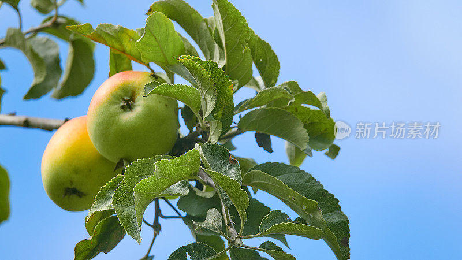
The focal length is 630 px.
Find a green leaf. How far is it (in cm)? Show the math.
Pixel: (128, 196)
Edges: (123, 227), (142, 159)
Apparent size = √((142 − 123)² + (227 − 159)²) = 71 px
Physical size ≈ 4.5 cm
Depth = focal length × physical size / apparent size = 630 × 4.5 / 71 = 39.9 cm
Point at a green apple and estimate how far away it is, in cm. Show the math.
Pixel: (74, 167)
Edges: (71, 119), (77, 210)
Apparent size = √((77 − 71)² + (210 − 119)²) = 91 px
Physical size ≈ 7.5 cm
Depth = focal length × physical size / apparent size = 630 × 7.5 / 91 = 51.9 cm
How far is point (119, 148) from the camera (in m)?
0.463
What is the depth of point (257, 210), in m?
0.466
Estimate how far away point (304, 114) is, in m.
0.503
